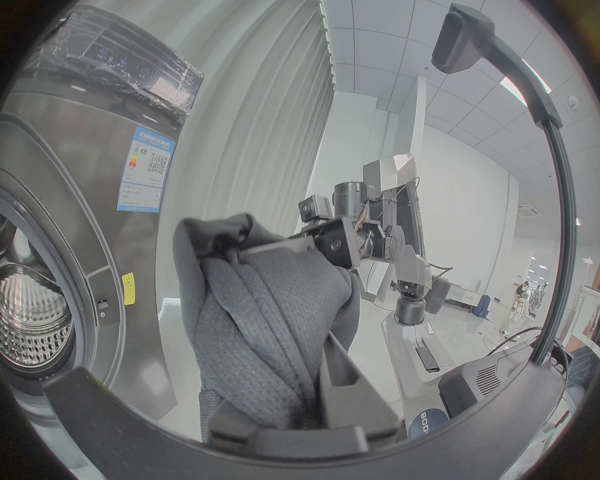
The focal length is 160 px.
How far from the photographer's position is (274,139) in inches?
44.49

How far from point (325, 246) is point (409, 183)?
273 mm

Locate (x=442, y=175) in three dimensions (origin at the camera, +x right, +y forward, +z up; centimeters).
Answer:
(231.1, 198.5, 104.3)

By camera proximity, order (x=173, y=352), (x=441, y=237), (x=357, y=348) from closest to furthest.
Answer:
(x=173, y=352)
(x=357, y=348)
(x=441, y=237)

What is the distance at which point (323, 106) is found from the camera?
72.16 inches

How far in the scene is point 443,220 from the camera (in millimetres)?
2069

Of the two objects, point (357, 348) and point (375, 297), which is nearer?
point (357, 348)

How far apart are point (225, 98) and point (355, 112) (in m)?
2.449

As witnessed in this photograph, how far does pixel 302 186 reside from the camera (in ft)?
7.168

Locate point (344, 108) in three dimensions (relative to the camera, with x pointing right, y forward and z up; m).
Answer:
(0.743, 2.189, 2.177)

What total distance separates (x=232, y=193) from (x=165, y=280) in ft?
2.077

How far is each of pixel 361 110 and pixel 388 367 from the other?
326.1 cm

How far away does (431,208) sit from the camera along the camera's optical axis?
2.092 metres

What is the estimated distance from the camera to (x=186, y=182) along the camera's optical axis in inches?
25.89

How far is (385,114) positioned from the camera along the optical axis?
2.130m

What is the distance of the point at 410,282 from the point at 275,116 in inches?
51.13

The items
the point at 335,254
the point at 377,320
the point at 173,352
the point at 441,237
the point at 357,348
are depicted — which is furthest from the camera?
the point at 441,237

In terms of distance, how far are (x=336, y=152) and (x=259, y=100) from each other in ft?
5.953

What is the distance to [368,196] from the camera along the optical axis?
220 millimetres

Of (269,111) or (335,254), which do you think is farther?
(269,111)

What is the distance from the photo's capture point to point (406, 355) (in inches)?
11.09

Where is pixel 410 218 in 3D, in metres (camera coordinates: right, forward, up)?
(0.242, 0.309, 0.045)

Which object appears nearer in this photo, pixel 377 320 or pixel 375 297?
pixel 377 320
